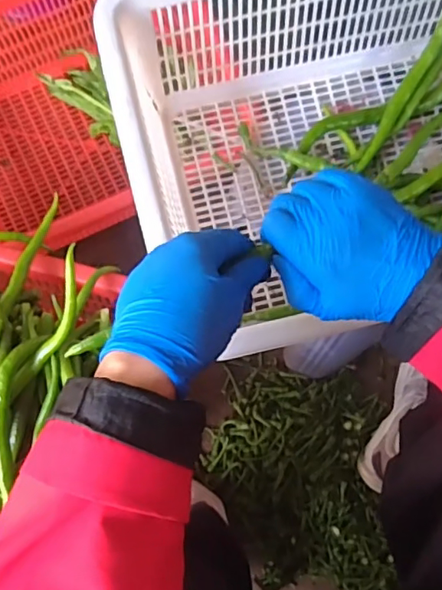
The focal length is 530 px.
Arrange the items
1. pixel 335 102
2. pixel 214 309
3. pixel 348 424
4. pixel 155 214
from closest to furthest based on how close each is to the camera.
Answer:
pixel 214 309 → pixel 155 214 → pixel 335 102 → pixel 348 424

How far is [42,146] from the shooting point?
90.0 cm

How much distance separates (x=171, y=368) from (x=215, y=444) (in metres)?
0.544

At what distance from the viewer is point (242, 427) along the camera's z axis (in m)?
0.761

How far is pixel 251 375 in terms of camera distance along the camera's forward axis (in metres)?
0.796

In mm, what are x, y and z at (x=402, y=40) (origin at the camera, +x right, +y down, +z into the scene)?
(207, -277, 666)

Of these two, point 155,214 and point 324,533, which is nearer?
point 155,214

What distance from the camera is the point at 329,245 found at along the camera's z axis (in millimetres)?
315

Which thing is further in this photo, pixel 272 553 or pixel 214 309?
pixel 272 553

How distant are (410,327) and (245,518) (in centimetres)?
50.9

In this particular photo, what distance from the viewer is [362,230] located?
31.6 cm

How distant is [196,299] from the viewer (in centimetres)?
27.2

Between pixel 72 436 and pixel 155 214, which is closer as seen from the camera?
pixel 72 436

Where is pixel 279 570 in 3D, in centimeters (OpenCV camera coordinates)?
(8.4, 39.6, 70.4)

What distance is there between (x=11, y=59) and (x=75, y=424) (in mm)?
832

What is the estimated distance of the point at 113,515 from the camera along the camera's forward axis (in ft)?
0.756

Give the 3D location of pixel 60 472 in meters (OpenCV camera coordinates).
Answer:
(-0.073, 0.082, 0.234)

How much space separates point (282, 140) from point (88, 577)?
1.725ft

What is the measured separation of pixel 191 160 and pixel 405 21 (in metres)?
0.281

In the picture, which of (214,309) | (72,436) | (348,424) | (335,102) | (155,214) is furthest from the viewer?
(348,424)

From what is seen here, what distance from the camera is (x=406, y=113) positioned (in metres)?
0.615

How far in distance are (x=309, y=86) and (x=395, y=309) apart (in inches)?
16.03

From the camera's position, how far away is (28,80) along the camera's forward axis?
92.4 centimetres
